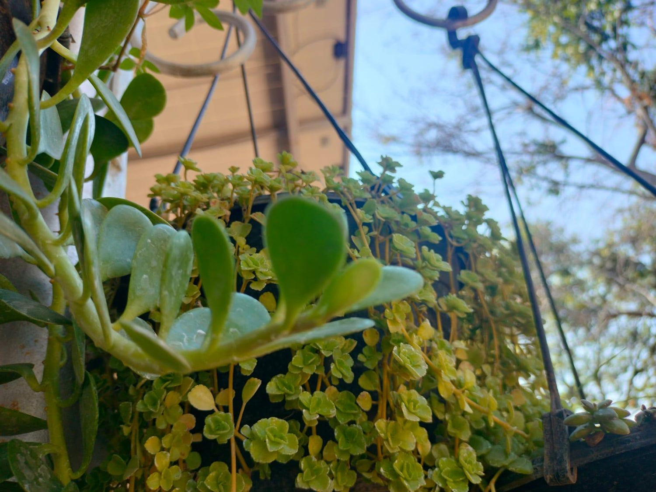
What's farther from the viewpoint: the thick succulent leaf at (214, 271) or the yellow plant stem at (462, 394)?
The yellow plant stem is farther.
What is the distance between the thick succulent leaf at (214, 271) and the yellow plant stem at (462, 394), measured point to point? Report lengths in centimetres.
I get 17.6 centimetres.
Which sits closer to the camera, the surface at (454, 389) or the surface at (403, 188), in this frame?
Going with the surface at (454, 389).
